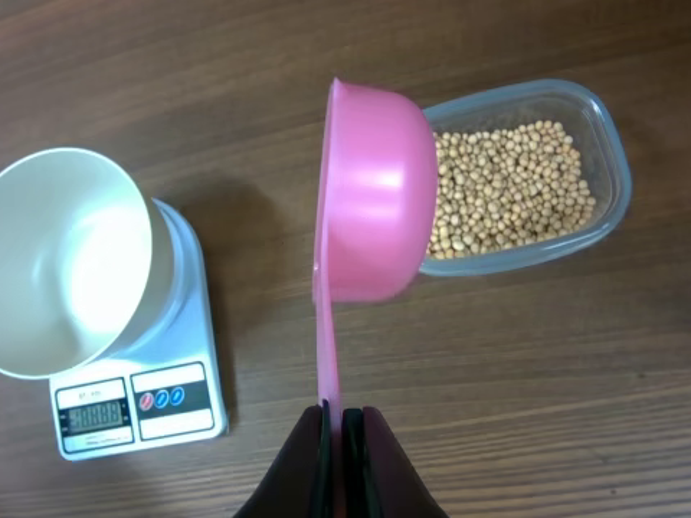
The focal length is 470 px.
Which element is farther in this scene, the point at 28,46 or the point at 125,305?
the point at 28,46

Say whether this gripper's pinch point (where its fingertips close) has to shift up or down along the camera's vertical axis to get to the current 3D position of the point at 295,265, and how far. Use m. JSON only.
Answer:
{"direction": "up", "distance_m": 0.029}

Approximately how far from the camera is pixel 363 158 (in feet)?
0.392

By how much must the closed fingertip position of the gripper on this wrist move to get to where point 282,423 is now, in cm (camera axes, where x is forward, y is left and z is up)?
(28.3, 5.0, -9.9)

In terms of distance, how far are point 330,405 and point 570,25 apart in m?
0.425

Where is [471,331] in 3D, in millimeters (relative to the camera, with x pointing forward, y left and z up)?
(363, -98, -57)

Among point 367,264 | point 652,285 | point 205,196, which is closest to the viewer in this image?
point 367,264

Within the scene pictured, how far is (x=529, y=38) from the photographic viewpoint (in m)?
0.397

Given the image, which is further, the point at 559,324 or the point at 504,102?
the point at 559,324

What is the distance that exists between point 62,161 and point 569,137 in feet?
1.233

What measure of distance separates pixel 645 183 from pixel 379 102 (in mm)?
321

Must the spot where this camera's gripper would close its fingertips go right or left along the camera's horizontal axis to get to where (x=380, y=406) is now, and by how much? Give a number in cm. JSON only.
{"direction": "right", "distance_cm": 2.8}

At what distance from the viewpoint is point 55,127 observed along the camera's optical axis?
0.480 m

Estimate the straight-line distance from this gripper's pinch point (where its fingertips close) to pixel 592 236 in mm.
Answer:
255

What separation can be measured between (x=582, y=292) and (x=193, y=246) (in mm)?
315

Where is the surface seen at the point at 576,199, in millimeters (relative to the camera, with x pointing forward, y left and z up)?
(329, -163, 42)

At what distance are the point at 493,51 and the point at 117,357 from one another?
41.4 cm

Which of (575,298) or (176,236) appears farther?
(176,236)

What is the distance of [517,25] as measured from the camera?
401 millimetres

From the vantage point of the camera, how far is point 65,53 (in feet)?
1.625

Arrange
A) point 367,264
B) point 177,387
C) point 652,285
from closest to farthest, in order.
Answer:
1. point 367,264
2. point 652,285
3. point 177,387

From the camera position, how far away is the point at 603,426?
0.333 meters

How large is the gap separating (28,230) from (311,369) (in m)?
0.258

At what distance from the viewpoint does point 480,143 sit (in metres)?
0.345

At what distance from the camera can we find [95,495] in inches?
15.65

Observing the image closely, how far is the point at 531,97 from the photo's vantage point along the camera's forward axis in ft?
1.037

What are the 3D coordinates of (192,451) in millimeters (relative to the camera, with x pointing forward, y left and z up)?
(388, 128, -161)
